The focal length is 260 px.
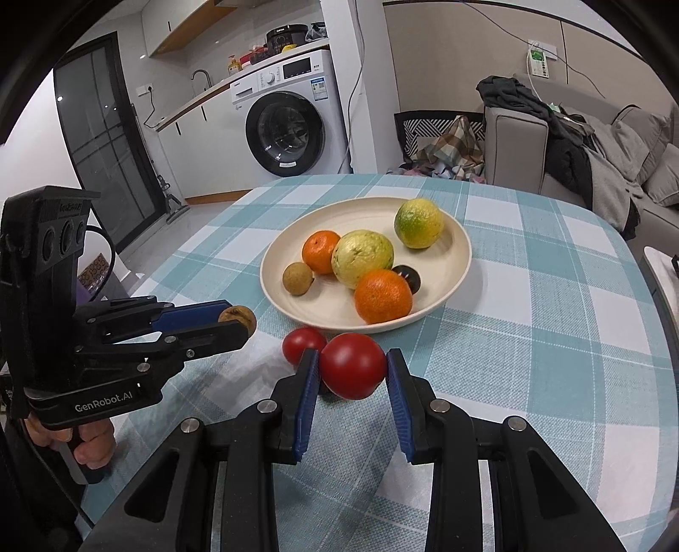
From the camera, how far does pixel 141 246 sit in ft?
5.590

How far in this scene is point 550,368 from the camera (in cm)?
14.4

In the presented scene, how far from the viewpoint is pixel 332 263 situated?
0.211 metres

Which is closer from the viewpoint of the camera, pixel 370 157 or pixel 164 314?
pixel 164 314

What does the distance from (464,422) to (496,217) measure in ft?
0.975

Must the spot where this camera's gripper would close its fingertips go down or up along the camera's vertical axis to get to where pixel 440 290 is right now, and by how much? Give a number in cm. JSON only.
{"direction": "up", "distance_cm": 4.0}

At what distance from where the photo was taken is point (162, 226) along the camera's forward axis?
1.869 m

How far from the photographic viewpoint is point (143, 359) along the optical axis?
0.306 feet

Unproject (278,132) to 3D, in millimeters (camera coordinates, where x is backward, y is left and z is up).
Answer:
(-1223, 417, 914)

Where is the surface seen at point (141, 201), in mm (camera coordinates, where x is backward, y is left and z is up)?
(-1640, 1865, 820)

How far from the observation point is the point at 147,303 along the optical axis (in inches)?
5.85

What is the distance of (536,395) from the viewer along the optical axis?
0.134m

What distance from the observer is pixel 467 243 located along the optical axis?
21.4 cm

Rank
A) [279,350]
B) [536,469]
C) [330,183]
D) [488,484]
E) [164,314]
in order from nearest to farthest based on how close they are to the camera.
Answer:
1. [536,469]
2. [488,484]
3. [164,314]
4. [279,350]
5. [330,183]

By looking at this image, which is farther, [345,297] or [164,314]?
[345,297]

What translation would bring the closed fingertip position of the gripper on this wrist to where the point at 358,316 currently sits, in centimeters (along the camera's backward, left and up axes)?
(-7.7, -0.4, 1.9)

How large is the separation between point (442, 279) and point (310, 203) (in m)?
0.258

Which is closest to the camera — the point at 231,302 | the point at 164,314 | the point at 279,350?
the point at 164,314

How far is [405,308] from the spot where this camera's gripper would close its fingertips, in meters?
0.063

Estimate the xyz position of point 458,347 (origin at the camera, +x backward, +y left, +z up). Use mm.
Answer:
(-176, -78, -38)

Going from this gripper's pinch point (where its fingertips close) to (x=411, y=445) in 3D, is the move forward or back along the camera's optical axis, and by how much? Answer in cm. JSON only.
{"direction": "back", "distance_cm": 6.3}

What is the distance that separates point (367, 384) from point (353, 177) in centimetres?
41.6

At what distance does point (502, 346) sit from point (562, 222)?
0.243 meters

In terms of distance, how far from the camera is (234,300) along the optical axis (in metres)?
0.253

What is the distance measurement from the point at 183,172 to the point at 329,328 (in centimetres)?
237.9

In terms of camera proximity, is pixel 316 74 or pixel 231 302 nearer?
pixel 231 302

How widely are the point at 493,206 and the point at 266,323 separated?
0.317 metres
